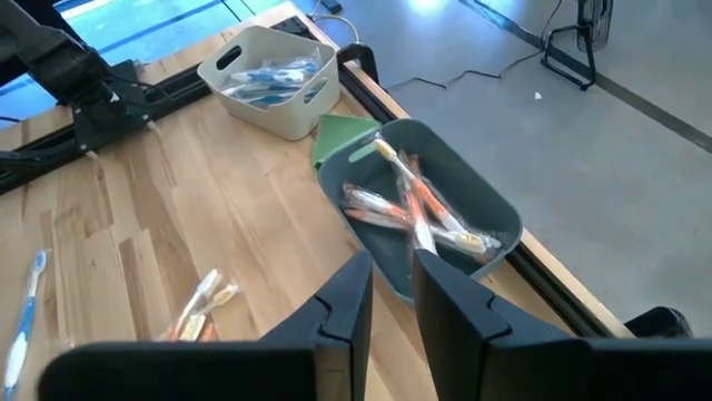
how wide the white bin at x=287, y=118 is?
About 15.6 cm.
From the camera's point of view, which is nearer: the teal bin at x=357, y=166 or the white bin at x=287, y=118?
The teal bin.
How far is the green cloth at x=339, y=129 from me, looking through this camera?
About 52.8 cm.
